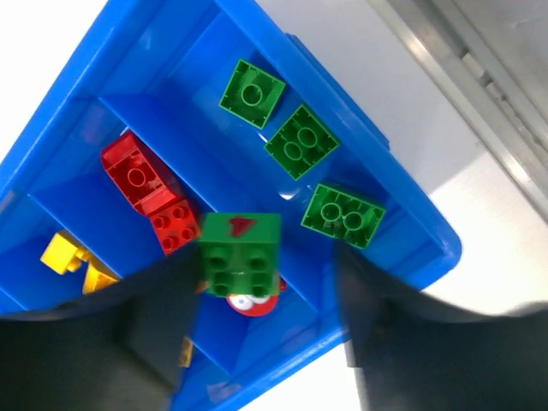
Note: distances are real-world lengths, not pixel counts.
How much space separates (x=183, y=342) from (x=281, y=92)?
0.145m

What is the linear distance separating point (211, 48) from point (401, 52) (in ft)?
0.399

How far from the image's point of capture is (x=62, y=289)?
0.268 meters

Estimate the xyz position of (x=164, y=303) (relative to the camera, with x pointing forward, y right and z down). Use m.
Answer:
(0.104, -0.036, 0.031)

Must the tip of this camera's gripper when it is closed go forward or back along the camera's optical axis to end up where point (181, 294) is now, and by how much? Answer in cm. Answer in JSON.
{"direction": "back", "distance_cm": 3.0}

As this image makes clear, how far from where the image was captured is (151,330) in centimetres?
9.3

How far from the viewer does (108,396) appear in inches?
2.94

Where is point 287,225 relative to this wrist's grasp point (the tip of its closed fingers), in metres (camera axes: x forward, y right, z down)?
(0.101, 0.010, -0.002)

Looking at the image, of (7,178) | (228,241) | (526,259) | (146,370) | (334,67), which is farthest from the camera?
(526,259)

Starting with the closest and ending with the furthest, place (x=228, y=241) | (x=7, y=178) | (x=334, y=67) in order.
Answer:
(x=228, y=241), (x=7, y=178), (x=334, y=67)

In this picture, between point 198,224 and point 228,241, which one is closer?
point 228,241

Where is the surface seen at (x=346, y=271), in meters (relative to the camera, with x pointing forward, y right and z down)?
(0.128, 0.025, 0.026)

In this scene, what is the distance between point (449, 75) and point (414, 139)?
0.047m

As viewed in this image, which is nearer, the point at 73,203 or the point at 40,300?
the point at 73,203

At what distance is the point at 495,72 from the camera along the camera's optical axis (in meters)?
0.231

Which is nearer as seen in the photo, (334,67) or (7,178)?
(7,178)

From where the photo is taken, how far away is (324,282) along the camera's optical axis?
0.233m

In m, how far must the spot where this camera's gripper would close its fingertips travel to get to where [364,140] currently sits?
0.063

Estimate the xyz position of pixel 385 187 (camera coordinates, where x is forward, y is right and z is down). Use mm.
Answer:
(153, 48, -7)

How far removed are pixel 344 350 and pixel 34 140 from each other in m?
0.267

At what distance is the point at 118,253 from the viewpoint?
0.748 feet

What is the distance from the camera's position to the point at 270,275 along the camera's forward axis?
0.142 meters

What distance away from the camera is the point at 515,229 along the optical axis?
0.235 m

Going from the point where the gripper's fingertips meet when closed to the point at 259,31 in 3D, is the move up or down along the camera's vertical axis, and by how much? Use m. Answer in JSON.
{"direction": "up", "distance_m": 0.091}

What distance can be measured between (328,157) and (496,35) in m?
0.141

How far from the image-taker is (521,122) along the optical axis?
23.7 centimetres

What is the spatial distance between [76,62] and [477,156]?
0.786ft
